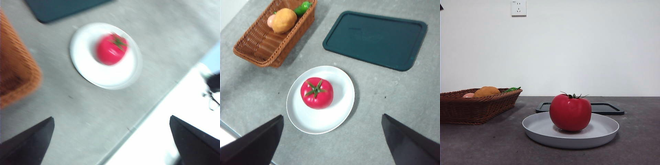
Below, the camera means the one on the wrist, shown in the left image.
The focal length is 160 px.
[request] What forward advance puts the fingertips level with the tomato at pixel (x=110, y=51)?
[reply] ~265 mm
